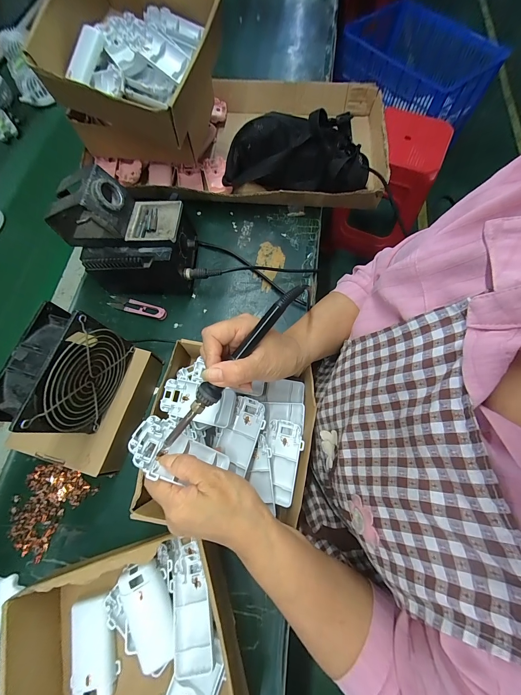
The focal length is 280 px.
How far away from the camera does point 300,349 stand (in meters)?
0.308

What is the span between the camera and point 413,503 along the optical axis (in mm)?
203

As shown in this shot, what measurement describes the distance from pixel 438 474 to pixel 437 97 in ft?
5.276

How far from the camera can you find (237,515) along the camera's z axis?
0.802ft

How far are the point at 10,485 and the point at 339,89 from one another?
90.5cm

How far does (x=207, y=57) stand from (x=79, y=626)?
2.821 feet

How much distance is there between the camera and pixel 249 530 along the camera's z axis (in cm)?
24.4

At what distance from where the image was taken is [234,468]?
326 millimetres

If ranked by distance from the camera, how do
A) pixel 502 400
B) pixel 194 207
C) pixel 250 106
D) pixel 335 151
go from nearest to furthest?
pixel 502 400 → pixel 335 151 → pixel 194 207 → pixel 250 106

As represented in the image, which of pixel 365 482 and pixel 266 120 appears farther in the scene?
pixel 266 120

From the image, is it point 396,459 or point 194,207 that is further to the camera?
point 194,207

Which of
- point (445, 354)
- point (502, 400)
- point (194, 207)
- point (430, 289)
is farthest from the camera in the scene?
point (194, 207)

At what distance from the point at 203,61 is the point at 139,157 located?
196 mm

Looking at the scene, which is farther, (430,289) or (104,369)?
(104,369)

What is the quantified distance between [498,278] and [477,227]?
0.165 ft

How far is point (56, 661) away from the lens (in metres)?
0.301

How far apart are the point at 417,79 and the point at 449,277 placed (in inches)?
68.91

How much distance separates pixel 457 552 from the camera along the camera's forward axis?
178 millimetres

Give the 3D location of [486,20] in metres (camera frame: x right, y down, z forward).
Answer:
(1.266, -1.830, 1.542)

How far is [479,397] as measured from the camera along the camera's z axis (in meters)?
0.180

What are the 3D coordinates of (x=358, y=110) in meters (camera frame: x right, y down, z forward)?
(0.207, -0.502, 0.585)

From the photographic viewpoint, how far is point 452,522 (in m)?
0.180

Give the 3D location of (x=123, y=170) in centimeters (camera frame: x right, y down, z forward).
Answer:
(-26.6, -34.4, 53.5)
